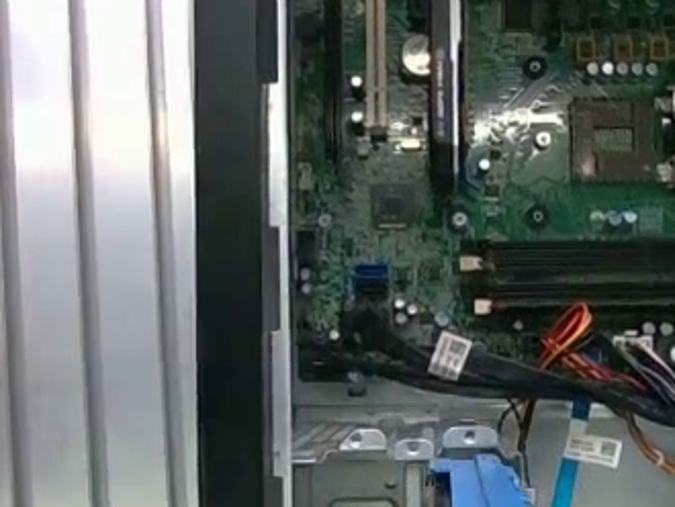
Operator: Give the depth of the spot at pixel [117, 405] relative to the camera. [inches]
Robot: It's 16.8 in away.
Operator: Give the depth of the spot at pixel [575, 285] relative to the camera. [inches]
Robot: It's 14.9 in away.
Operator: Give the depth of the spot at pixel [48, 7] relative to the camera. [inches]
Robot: It's 17.8 in away.
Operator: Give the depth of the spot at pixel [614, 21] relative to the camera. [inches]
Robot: It's 15.9 in away.
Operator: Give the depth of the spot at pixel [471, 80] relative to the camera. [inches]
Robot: It's 16.1 in away.
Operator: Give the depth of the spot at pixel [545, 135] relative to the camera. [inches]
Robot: It's 15.7 in away.
